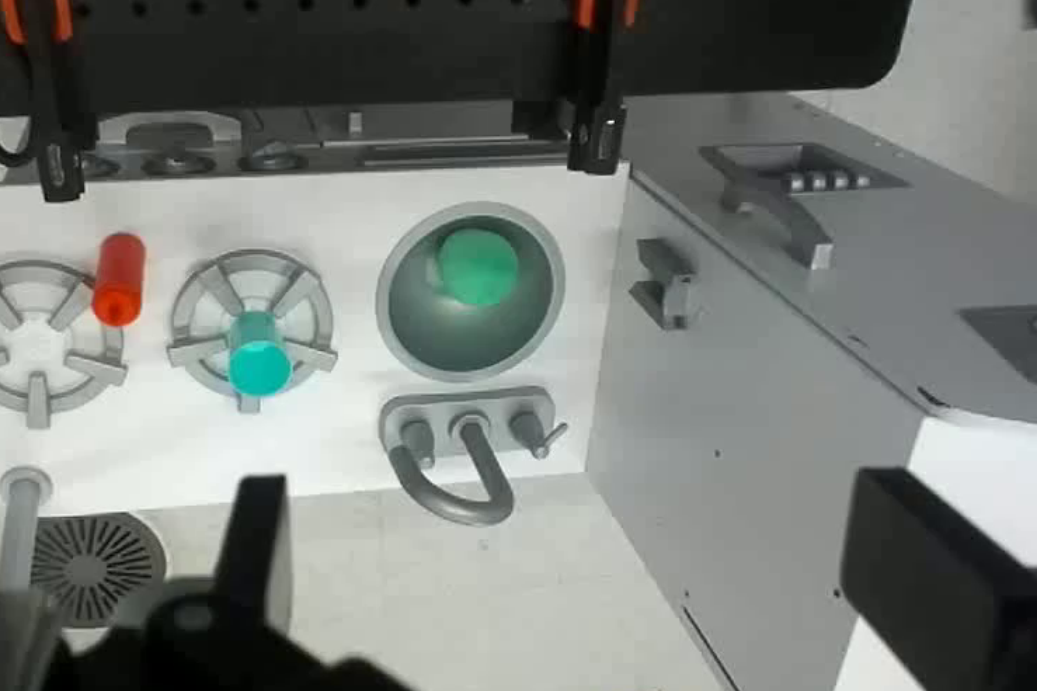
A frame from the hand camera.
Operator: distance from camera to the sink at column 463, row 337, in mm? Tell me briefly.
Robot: The sink at column 463, row 337 is at a depth of 914 mm.
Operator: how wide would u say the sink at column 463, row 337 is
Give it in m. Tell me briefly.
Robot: In reality, the sink at column 463, row 337 is 0.168 m wide.
